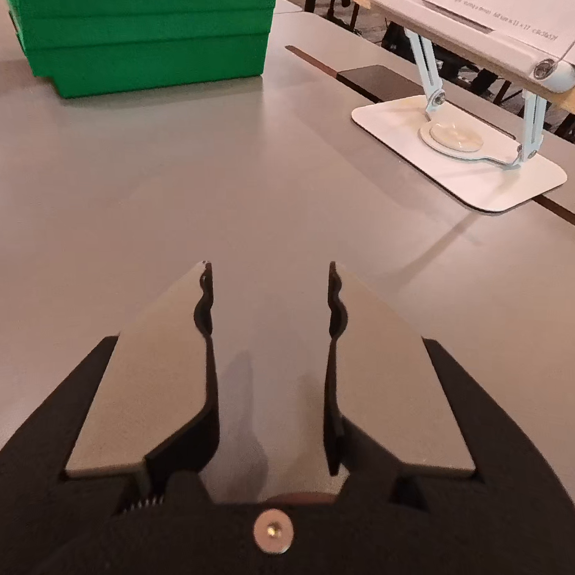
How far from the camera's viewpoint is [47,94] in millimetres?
392

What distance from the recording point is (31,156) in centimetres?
31.8

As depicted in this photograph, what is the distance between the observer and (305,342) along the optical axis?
0.230 meters

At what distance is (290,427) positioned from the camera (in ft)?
0.634

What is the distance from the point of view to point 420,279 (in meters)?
0.282

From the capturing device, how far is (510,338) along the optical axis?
10.07 inches

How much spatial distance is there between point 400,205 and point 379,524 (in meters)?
0.329

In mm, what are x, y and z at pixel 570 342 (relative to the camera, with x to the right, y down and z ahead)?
(207, 41, 261)

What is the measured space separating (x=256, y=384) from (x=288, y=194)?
7.69 inches

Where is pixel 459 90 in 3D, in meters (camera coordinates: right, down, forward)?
(0.264, -0.304, 0.552)

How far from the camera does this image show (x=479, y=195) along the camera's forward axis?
363mm

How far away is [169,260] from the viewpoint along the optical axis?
25.9 cm

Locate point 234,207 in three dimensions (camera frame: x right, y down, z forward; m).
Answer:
(-0.049, -0.071, 0.308)

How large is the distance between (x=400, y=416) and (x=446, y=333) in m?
0.200

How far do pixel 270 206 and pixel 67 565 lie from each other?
0.294m

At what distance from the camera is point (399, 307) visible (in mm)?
260
